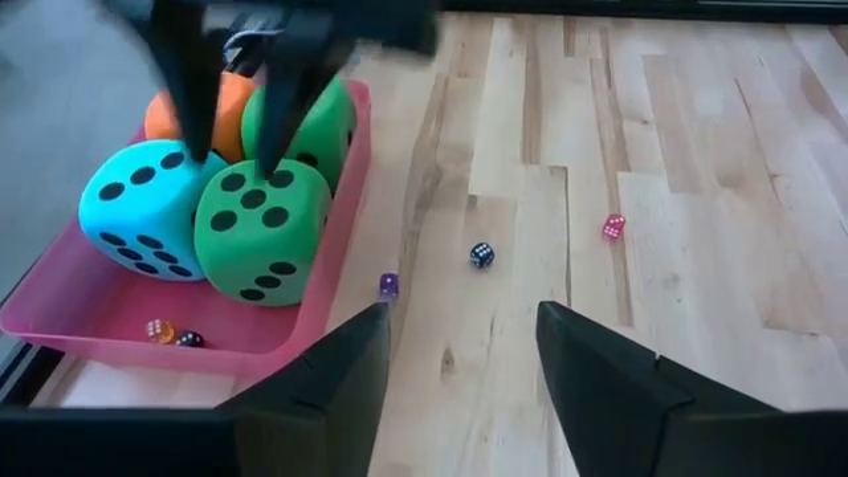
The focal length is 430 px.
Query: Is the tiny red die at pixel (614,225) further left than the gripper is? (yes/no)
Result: No.
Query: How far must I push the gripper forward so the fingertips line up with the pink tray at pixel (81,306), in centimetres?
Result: That'd be 18.1 centimetres.
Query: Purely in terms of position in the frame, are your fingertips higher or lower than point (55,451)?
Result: The fingertips are higher in the frame.
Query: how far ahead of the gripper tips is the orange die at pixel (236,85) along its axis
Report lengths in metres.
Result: Still 0.280 metres.
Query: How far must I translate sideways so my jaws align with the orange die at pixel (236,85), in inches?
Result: Roughly 6.7 inches to the left for the orange die at pixel (236,85).
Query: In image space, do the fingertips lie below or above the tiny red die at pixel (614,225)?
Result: In the photo, the fingertips are below the tiny red die at pixel (614,225).
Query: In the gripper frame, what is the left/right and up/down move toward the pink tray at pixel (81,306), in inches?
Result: The alignment correction needed for the pink tray at pixel (81,306) in the gripper frame is 10.5 inches to the left and 3.8 inches down.
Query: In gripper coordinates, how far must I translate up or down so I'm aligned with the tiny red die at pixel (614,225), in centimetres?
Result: The up/down offset of the tiny red die at pixel (614,225) from the tool axis, in the gripper's own frame, is 4.8 centimetres down.
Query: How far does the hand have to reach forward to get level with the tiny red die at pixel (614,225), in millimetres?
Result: The tiny red die at pixel (614,225): 228 millimetres.
